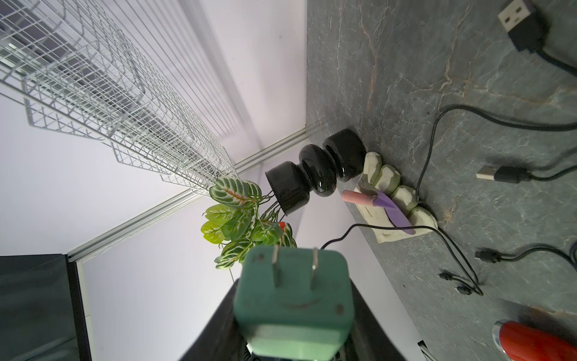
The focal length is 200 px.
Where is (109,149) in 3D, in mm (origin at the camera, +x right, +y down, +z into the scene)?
(-399, -54, 446)

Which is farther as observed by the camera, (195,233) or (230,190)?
(195,233)

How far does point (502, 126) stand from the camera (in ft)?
0.493

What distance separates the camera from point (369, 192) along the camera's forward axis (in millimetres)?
414

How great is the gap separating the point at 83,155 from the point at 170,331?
1.895ft

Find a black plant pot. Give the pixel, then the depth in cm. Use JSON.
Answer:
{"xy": [314, 175], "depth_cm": 37.3}

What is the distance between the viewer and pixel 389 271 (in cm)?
55.4

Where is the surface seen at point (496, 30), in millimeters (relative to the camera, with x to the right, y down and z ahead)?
(134, -88, 131)

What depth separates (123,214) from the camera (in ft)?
2.278

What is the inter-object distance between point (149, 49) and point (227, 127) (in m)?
0.258

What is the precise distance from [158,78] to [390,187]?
1.416 ft

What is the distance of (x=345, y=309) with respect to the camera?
0.211ft

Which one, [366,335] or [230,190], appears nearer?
[366,335]

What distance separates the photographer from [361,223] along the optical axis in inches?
23.41

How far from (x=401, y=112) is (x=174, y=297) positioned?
0.841 m

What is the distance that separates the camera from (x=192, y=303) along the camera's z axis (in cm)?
68.5

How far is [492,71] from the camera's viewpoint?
142 mm

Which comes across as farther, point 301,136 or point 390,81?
point 301,136
